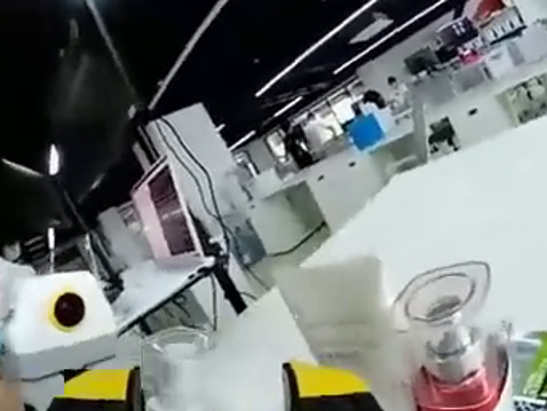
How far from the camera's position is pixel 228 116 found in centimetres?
525.4

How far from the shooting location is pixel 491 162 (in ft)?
2.237

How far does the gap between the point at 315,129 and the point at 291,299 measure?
445.5 cm

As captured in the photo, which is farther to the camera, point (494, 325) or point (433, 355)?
point (494, 325)

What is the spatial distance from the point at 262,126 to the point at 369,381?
545.2 cm

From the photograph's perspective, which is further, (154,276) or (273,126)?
(273,126)

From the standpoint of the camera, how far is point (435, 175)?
0.873 m

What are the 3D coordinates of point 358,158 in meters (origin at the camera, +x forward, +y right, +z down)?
(2.709, 0.704, -0.385)

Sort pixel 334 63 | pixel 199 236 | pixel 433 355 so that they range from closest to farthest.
pixel 433 355, pixel 199 236, pixel 334 63

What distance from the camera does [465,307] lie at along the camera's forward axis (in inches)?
3.71

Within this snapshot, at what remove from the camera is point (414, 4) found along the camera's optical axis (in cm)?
440.0

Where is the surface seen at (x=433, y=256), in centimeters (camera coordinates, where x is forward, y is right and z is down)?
(47.6, 24.9, 7.4)

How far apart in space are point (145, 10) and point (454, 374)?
3.276 metres

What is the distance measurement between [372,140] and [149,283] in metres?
2.516

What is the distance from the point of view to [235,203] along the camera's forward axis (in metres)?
4.306

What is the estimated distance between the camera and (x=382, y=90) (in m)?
5.085

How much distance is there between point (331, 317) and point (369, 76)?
18.643ft

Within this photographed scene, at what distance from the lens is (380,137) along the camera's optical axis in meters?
2.830

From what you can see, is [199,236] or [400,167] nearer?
[199,236]

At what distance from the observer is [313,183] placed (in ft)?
10.190

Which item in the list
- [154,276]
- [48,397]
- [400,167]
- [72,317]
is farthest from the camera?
[400,167]

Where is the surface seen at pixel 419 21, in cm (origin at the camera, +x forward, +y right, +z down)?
(449.1, 245.4, -288.7)

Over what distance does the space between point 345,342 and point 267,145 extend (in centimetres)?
538.0
